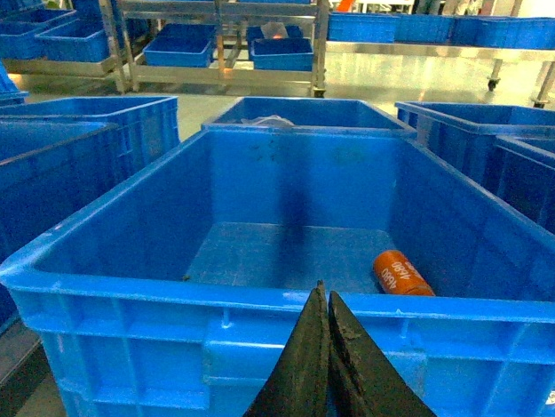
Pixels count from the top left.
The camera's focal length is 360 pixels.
Depth to pixel x=308, y=266, please. Measure in m. -> 0.494 m
Depth to pixel x=410, y=223, please. Measure in m. -> 0.481 m
Depth to pixel x=40, y=176, please. Measure in m. -> 0.413 m
Depth to the orange cap near x=401, y=274, please. Measure in m. -> 0.402 m
